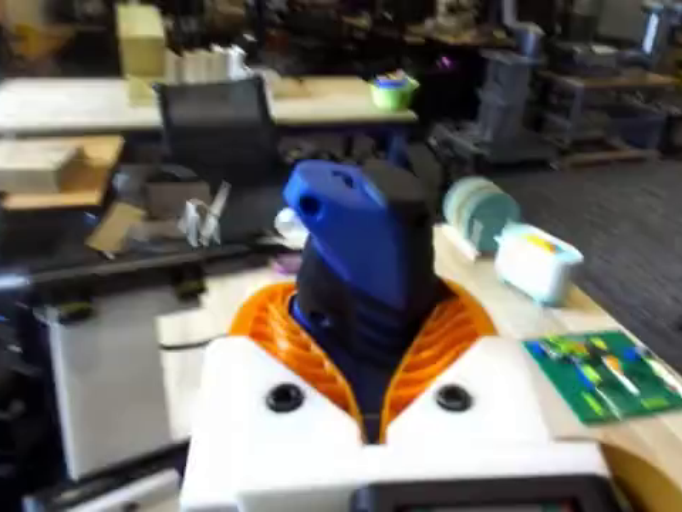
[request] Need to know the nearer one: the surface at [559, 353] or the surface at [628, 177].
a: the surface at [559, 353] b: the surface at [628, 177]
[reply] a: the surface at [559, 353]
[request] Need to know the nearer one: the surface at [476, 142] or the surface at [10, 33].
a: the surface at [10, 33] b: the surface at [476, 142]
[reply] a: the surface at [10, 33]
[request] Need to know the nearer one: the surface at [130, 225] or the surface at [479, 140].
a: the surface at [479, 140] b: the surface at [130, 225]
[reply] b: the surface at [130, 225]
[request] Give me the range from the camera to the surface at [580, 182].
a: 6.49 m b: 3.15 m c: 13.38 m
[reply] b: 3.15 m
